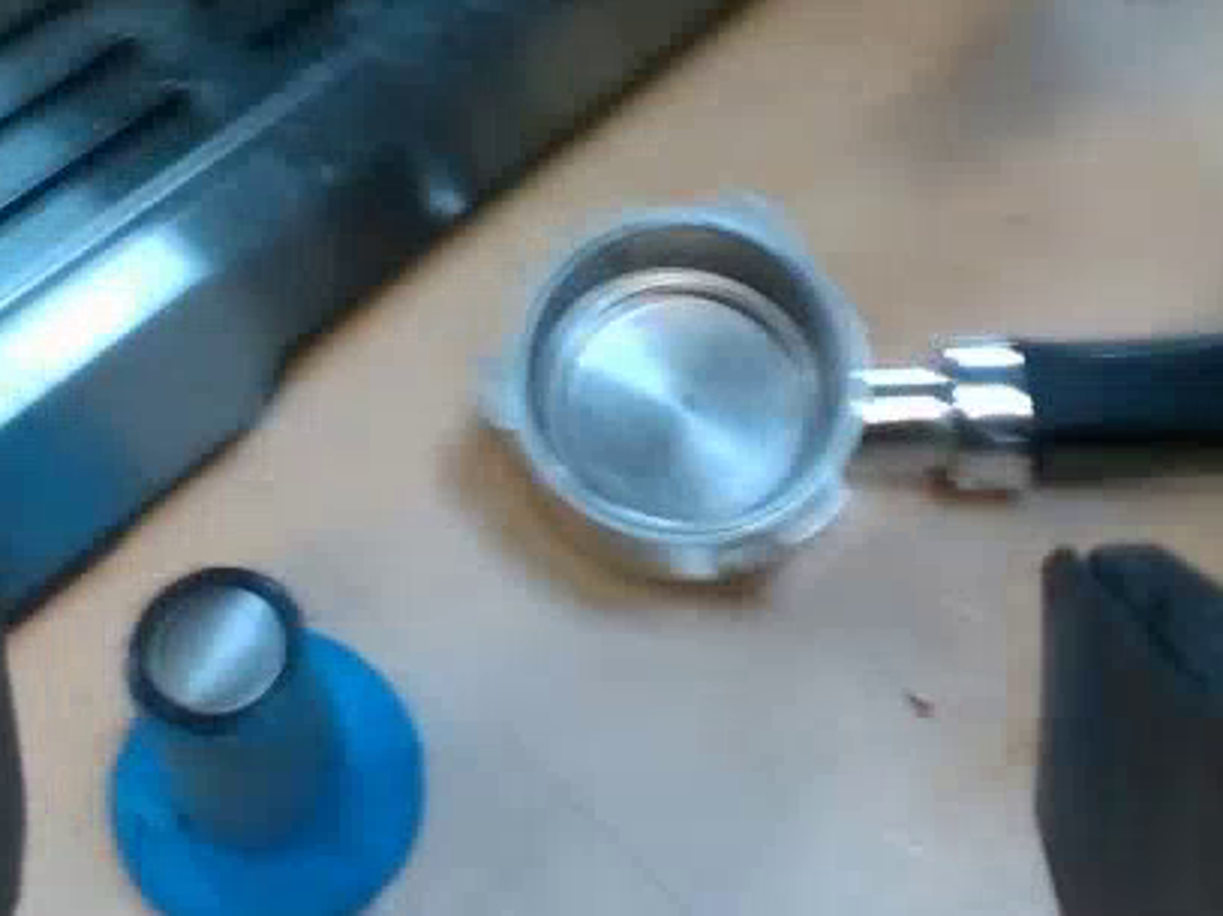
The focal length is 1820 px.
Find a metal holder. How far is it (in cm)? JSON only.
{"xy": [686, 394], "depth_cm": 32.3}
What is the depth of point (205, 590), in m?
0.251
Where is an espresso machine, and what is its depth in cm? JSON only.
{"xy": [118, 223], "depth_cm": 29.9}
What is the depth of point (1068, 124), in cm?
37.9
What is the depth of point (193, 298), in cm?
30.0
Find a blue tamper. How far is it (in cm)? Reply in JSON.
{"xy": [256, 755], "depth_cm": 25.0}
